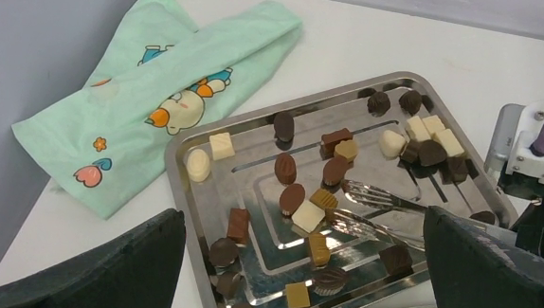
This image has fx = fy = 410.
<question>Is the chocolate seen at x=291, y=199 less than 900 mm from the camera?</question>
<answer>yes</answer>
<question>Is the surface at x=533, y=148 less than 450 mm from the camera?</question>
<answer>yes</answer>
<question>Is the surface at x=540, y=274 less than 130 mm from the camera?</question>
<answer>yes</answer>
